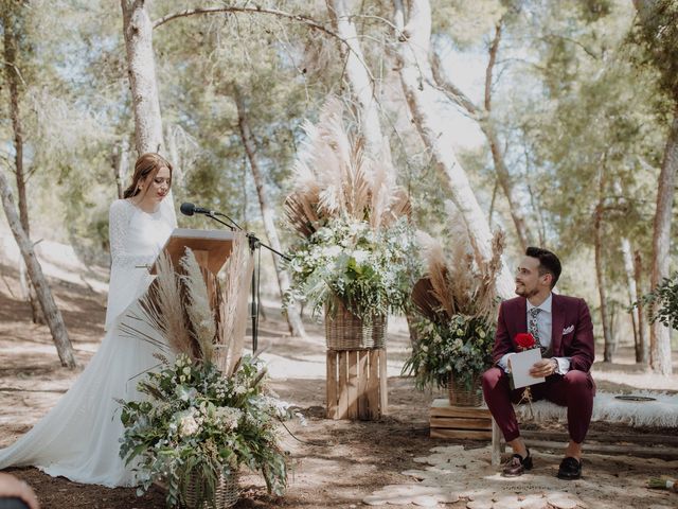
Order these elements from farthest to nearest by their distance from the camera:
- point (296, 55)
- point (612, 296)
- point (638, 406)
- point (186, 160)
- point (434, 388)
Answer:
point (612, 296) → point (186, 160) → point (296, 55) → point (434, 388) → point (638, 406)

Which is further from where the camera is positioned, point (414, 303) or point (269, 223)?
point (269, 223)

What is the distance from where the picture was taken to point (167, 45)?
11.4 meters

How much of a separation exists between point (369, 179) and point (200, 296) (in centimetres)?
264

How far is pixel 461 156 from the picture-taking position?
18344 mm

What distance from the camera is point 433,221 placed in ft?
45.4

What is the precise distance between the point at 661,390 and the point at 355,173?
4.10 metres

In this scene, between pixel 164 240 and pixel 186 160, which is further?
pixel 186 160

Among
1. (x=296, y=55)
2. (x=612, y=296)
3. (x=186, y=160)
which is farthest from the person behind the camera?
(x=612, y=296)

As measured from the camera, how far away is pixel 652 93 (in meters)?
7.28

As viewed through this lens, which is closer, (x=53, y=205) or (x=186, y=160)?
(x=186, y=160)

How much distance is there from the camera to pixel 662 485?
11.0 ft

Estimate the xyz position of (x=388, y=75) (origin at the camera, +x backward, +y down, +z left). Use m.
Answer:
(-10.08, -2.68, -0.74)

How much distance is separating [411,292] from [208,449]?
2.54 metres

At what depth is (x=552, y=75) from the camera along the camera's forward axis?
43.6 feet

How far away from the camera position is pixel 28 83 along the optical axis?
30.7 ft

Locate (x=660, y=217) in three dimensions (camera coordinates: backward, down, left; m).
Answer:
(-8.85, -0.48, -4.24)

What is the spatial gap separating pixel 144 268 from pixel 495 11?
320 inches

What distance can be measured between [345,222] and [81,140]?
5286 millimetres

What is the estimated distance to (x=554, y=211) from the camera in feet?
42.5

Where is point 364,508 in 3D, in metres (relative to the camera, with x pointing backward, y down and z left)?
(-3.12, 1.18, -0.12)

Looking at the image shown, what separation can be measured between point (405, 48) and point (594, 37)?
6.67 meters

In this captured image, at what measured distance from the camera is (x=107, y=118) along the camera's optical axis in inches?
442
